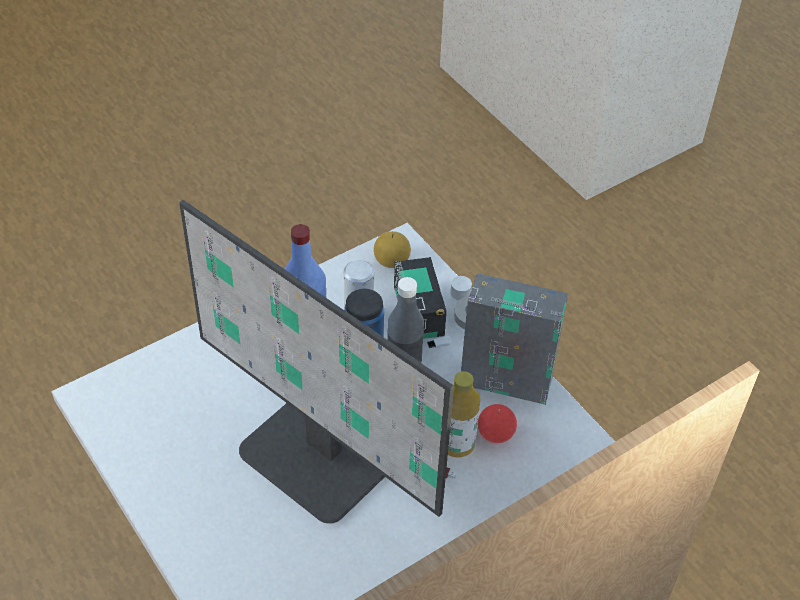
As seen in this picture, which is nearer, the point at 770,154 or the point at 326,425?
the point at 326,425

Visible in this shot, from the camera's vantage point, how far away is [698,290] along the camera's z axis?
350.6 centimetres

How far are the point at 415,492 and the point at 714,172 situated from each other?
7.554ft

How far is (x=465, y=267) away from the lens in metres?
3.543

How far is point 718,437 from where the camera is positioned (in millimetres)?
1752

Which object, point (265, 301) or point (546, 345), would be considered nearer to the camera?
point (265, 301)

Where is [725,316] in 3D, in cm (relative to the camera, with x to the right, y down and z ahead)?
(90.9, 4.6, 344.4)

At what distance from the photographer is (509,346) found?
2023 mm

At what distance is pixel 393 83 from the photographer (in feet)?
13.376

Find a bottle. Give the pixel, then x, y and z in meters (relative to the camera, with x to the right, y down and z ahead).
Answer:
[407, 320], at (0.012, 0.033, 2.013)

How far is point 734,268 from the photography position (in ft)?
11.696

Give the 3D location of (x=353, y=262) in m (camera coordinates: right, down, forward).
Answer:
(-0.081, -0.065, 2.137)

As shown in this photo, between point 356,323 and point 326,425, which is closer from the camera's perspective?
point 356,323

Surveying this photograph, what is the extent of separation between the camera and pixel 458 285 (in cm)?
225.1

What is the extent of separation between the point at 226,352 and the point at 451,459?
409 millimetres

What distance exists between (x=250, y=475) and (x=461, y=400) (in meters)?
0.369

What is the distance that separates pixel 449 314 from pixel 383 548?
0.494 m

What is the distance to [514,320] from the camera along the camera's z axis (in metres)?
1.972
